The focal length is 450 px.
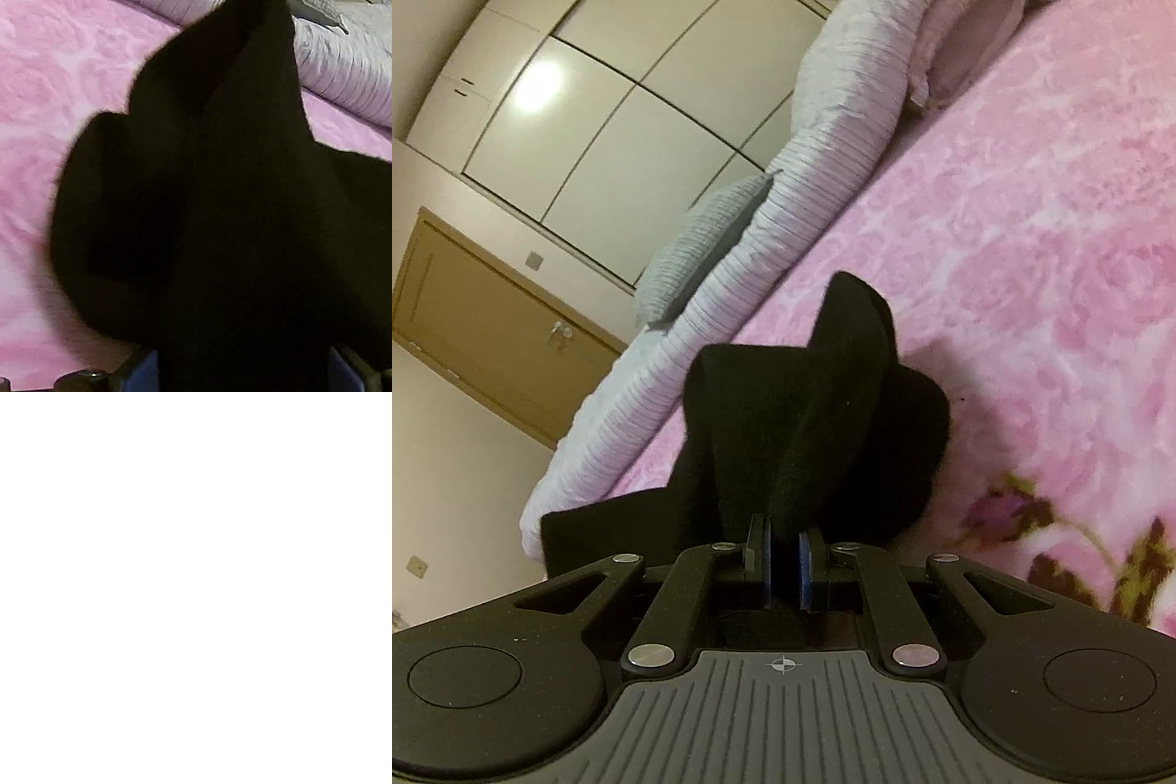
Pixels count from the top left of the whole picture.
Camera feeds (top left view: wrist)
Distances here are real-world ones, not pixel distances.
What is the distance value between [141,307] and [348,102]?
72.8 cm

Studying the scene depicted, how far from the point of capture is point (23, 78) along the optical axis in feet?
1.173

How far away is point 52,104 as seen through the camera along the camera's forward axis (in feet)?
1.151

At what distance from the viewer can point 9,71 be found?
14.00 inches

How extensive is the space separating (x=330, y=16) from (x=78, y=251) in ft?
2.841

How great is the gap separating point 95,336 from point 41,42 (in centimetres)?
34.3

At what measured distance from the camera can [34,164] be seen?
27.7 centimetres

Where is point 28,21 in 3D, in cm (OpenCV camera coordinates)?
(-19.0, -19.8, 45.6)

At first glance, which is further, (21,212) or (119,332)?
(21,212)

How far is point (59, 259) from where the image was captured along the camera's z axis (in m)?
0.191

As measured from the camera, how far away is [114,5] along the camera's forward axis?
626mm

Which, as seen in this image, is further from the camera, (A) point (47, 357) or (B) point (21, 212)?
(B) point (21, 212)

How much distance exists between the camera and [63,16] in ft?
1.661

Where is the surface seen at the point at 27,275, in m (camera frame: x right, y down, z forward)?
(-0.081, 0.036, 0.203)

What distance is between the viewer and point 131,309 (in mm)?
178

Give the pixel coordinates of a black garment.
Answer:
(257, 221)

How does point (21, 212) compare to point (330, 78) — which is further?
point (330, 78)

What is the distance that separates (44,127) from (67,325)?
0.575ft
